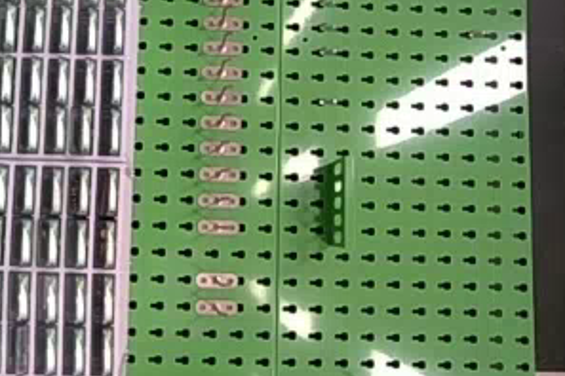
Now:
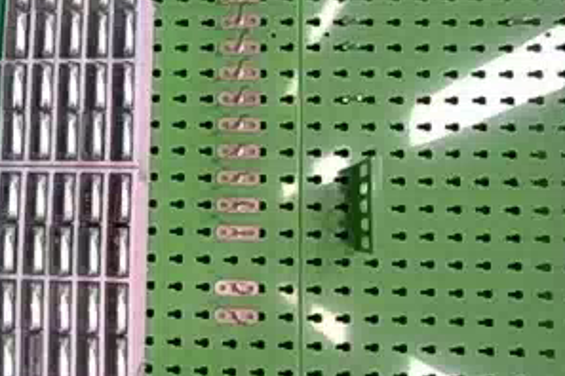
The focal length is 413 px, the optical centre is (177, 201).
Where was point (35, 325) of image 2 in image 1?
[22, 316]
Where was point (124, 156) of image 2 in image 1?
[112, 151]
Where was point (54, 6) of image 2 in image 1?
[44, 2]
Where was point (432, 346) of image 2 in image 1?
[397, 334]
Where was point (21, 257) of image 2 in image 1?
[9, 249]
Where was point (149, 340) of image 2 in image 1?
[131, 331]
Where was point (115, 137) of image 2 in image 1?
[103, 132]
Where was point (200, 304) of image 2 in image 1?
[182, 297]
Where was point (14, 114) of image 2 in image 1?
[2, 108]
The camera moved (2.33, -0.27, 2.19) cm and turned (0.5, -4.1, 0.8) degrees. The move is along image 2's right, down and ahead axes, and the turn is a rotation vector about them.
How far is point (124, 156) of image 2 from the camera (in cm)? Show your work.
Match in image 1: (112, 151)
Lens distortion: small
With the camera's turn undone = (112, 151) rotated by (-0.5, 4.1, -0.8) degrees = (141, 156)
Parallax in x = 141 - 124 = 17 px
Pixels from centre = 141 - 177 = -36 px
Depth = (focal length * move right - pixels from centre * move ahead) / parallax = (413 * 2.33 - (-36) * 2.19) / 17 = (962.29 - (-78.84)) / 17 = 1041.13 / 17 = 61.2 cm
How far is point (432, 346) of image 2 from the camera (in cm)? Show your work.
Match in image 1: (397, 334)
Lens distortion: small
With the camera's turn undone = (397, 334) rotated by (-0.5, 4.1, -0.8) degrees = (439, 340)
Parallax in x = 439 - 432 = 7 px, too small to triangulate
Depth ≈ 71.2 cm
